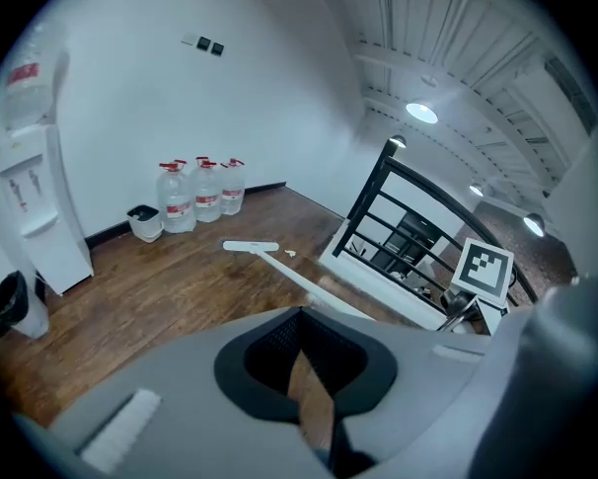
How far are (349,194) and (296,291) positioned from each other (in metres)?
4.571

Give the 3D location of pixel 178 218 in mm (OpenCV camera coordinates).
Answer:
(-887, -148, 908)

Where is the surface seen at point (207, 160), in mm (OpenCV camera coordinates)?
(-746, -644, 1014)

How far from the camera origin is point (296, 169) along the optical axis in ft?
8.230

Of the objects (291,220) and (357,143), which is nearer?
(291,220)

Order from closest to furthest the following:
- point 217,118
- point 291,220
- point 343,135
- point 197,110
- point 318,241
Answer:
point 197,110, point 217,118, point 318,241, point 291,220, point 343,135

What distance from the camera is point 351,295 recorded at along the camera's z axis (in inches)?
44.56

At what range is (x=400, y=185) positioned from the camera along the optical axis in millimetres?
4083

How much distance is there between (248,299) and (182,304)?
371 millimetres

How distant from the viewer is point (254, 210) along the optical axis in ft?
5.261

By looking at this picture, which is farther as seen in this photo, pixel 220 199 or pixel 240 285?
pixel 220 199

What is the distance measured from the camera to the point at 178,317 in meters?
0.582

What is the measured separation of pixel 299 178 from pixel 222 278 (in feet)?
7.979

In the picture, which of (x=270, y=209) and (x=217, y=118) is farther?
(x=270, y=209)

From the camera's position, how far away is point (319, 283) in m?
1.116

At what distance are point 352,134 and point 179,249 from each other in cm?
531.9

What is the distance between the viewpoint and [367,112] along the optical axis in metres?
4.135

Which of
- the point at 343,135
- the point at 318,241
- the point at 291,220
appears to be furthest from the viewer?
the point at 343,135

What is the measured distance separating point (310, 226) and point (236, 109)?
1.450 meters

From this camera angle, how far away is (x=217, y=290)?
78.8 cm

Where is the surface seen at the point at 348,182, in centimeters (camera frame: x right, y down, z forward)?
(169.6, -194.0, 472.7)

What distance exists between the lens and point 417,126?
3.639 metres

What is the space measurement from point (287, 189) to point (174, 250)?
2063mm
